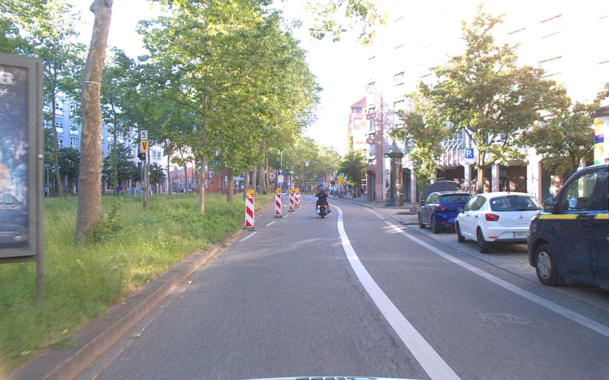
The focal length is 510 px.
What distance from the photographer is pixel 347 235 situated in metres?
17.1

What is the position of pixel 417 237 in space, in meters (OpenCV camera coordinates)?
(3.53, 1.58, 16.73)

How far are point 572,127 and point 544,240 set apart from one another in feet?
68.1

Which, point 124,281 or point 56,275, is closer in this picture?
point 56,275

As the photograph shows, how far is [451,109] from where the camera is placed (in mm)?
23795

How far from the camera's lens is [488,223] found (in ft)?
41.3

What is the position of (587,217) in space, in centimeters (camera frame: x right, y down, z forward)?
(401, 42, 739)

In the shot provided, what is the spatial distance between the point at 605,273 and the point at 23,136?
735cm

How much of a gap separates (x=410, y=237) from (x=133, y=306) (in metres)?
12.0

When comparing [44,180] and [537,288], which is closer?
[44,180]

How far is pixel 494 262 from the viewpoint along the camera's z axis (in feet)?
36.9

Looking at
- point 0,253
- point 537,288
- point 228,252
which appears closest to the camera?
point 0,253

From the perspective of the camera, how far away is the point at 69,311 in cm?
529

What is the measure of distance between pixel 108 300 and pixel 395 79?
5068cm

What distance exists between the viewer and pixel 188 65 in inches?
729

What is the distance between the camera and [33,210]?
16.5ft

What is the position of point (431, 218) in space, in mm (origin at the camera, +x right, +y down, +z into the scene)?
(4515, 1109, 18892)

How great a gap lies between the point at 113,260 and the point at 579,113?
2646 cm

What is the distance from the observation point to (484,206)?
42.8 feet

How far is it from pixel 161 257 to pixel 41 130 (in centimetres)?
419

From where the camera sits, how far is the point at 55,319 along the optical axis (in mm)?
4963

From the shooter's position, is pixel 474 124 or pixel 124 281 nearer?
pixel 124 281

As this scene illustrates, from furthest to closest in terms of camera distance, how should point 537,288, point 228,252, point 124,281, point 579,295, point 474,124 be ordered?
point 474,124
point 228,252
point 537,288
point 579,295
point 124,281
